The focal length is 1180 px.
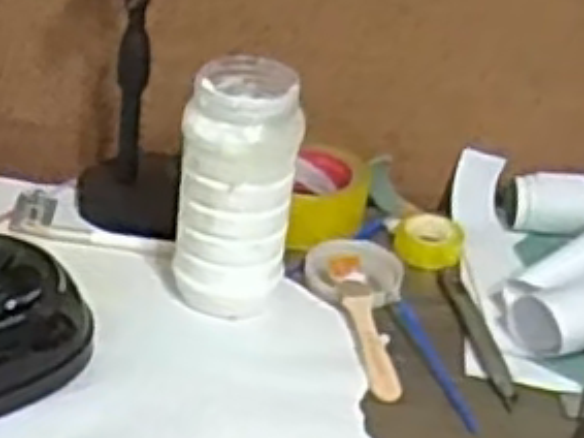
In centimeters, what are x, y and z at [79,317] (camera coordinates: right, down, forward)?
(-14.1, 6.4, 77.4)

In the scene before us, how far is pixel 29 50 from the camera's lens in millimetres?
989

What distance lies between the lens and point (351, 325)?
2.769ft

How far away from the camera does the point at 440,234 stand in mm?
952

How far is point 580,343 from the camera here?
0.828m

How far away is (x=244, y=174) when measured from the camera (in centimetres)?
79.6

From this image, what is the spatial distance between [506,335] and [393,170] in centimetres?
21.9

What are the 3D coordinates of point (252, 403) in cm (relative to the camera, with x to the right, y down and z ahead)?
(-2.6, 12.1, 77.2)

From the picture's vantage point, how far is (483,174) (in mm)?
1019

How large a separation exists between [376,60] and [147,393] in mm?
362

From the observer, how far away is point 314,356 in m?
0.822

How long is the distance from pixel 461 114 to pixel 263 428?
14.73 inches

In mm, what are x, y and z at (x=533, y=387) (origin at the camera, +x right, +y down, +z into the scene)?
(160, 114, 823)

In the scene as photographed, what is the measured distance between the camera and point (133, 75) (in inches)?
35.87

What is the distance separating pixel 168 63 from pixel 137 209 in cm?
13.1

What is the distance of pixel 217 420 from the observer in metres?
0.746
